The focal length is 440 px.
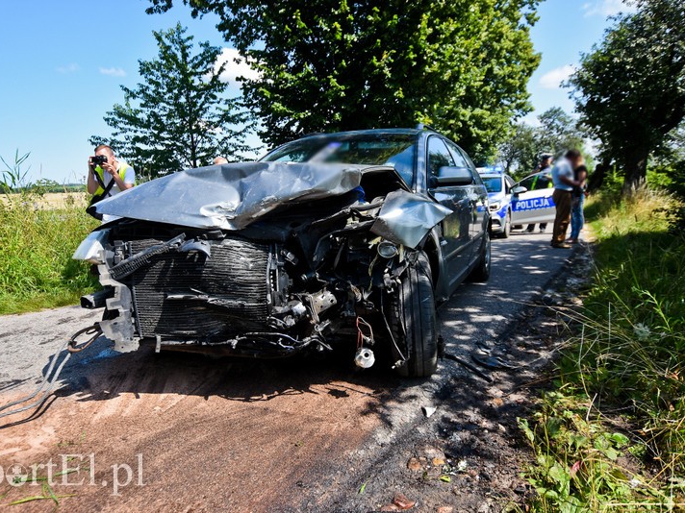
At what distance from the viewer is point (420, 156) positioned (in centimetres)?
373

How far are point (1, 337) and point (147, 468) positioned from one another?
320 centimetres

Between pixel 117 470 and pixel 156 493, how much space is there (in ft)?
1.06

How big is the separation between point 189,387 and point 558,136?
6.22m

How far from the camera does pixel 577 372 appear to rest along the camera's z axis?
278 cm

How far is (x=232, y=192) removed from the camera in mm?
2667

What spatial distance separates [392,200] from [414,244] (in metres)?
0.37

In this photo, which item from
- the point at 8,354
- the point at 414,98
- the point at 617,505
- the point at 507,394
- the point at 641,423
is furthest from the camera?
the point at 414,98

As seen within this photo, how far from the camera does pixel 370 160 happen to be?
3.62 meters

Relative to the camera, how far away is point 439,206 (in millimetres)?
2919

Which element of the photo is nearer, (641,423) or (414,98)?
(641,423)

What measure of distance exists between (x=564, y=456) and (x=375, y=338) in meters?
1.20

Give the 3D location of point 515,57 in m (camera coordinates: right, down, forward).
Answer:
(9.14, -10.56, 23.31)

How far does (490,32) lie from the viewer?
18.4 m

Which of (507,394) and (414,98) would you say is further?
(414,98)

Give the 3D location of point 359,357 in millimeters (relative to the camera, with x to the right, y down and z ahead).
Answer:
(101, 604, 2621)

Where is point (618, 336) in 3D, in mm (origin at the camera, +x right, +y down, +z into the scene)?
(1884, 548, 3014)

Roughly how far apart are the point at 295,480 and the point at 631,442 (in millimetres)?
1709

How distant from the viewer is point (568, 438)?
2.16m

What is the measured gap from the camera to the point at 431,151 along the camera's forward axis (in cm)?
404

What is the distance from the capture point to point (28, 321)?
4.85 metres

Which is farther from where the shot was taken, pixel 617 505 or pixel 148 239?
pixel 148 239

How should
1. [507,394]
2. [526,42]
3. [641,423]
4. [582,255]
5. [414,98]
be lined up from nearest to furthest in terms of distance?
[641,423] → [507,394] → [582,255] → [414,98] → [526,42]
